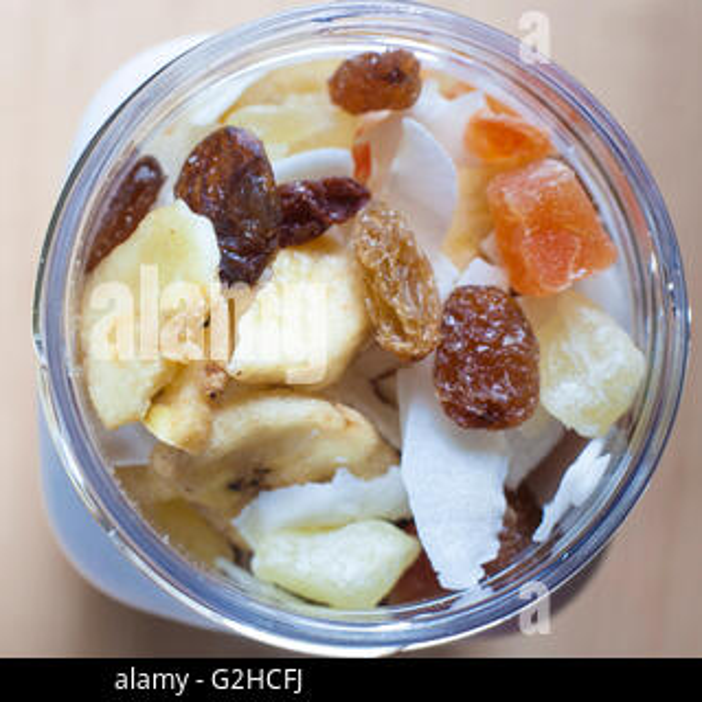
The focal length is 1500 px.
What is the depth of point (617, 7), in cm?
22.8
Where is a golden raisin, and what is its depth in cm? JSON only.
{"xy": [398, 284], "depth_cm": 17.3}
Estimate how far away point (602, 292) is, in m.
0.189
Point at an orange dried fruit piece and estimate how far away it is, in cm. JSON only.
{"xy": [547, 229], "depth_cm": 17.7}
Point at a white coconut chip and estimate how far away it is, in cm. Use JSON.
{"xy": [450, 483], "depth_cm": 17.6}
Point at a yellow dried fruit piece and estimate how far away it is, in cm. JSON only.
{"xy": [273, 448], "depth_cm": 17.7}
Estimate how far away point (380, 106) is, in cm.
18.4
